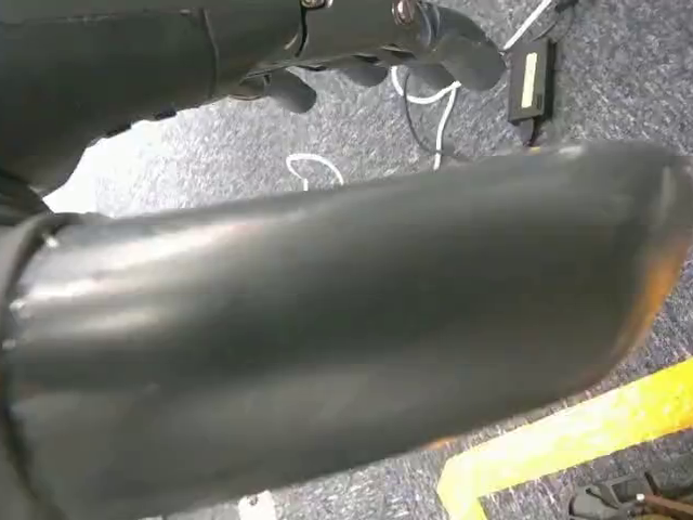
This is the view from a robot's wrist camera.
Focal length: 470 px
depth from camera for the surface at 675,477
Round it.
Roughly 42 cm
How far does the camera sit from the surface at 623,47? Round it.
Roughly 56 cm
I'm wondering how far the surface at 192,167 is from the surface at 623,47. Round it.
Roughly 99 cm
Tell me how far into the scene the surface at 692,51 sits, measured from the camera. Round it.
Roughly 50 cm
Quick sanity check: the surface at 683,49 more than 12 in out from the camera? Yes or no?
Yes
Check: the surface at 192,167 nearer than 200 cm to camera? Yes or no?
Yes
